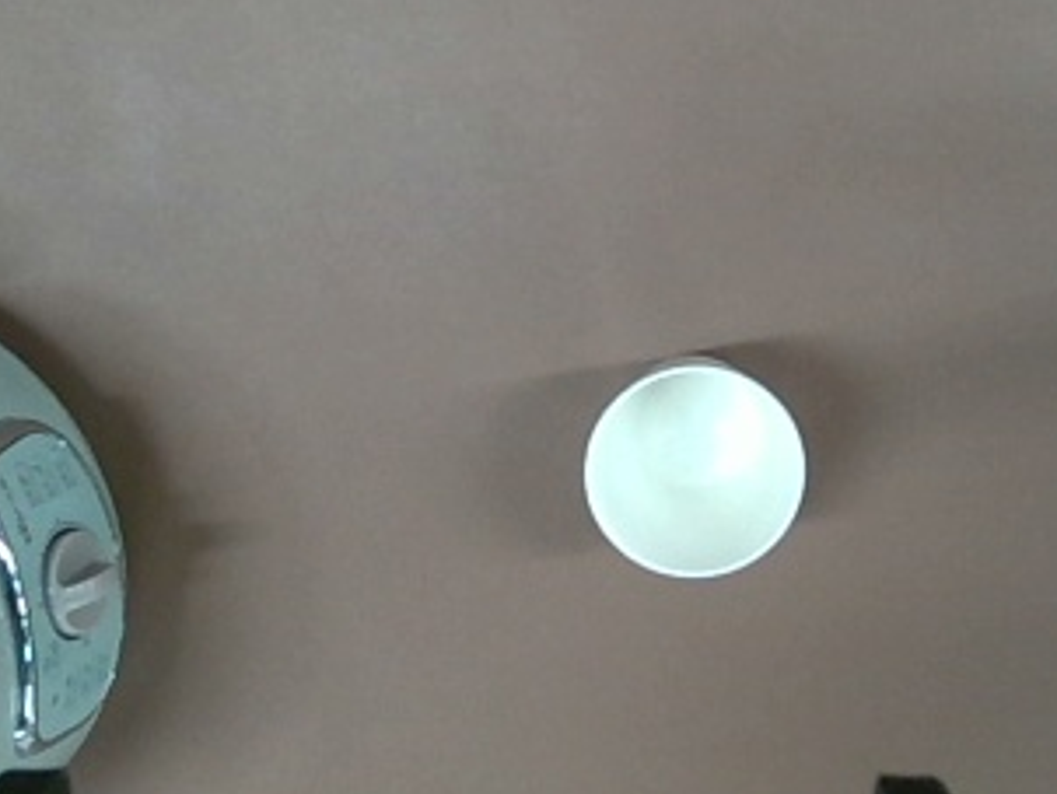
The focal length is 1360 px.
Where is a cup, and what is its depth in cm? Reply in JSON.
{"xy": [698, 452], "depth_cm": 55.1}
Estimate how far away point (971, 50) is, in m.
0.53
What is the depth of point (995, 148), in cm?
53.2
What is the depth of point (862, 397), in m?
0.55
